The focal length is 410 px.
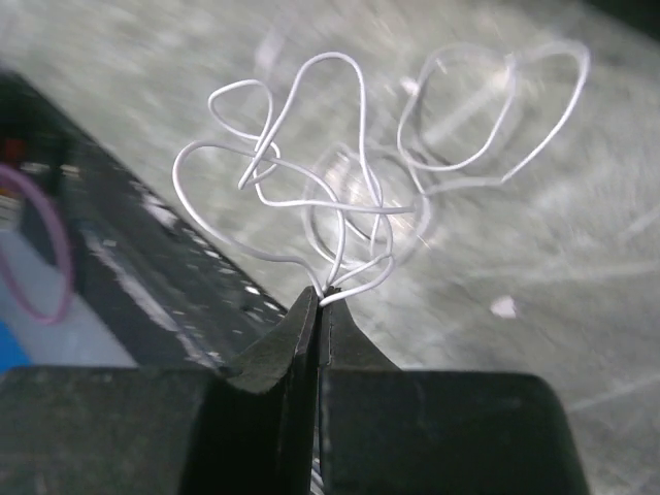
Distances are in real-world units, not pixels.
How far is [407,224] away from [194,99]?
159 millimetres

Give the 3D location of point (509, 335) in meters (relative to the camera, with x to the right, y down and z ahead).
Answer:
(0.073, 0.038, 0.172)

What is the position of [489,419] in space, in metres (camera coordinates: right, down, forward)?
(0.012, 0.013, 0.031)

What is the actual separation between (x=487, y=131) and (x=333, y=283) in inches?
3.95

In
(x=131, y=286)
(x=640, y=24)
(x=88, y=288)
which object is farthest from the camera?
(x=88, y=288)

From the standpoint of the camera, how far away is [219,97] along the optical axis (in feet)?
0.79

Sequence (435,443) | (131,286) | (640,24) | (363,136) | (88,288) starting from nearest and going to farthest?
(435,443)
(640,24)
(363,136)
(131,286)
(88,288)

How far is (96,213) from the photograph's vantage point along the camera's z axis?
1.021 feet

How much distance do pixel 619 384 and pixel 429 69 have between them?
14.9cm

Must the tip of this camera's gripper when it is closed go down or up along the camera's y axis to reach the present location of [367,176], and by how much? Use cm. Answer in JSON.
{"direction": "up", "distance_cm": 5.1}

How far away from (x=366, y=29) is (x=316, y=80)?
0.04m

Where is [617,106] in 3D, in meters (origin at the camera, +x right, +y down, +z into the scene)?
(0.102, -0.051, 0.146)

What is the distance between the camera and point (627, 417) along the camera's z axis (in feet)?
0.50

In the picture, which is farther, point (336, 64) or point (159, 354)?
point (159, 354)

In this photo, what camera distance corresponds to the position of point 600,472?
6.26 inches

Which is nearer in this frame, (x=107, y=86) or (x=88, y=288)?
(x=107, y=86)

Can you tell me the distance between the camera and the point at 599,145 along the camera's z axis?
150 mm

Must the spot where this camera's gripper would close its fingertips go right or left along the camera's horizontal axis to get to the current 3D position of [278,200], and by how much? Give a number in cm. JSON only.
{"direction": "left", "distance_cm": 2.8}

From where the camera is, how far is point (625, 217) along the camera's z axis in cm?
14.8

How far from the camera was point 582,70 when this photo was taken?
0.15 meters

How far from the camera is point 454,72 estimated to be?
0.569ft

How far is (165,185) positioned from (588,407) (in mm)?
265

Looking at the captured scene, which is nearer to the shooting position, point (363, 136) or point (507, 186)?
point (507, 186)

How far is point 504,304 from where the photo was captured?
17.1 cm

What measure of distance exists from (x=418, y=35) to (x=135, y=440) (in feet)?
0.63

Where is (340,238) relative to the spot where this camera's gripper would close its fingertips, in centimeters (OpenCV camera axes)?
(0.7, -2.2, 5.4)

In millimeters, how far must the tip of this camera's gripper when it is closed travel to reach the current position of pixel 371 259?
57
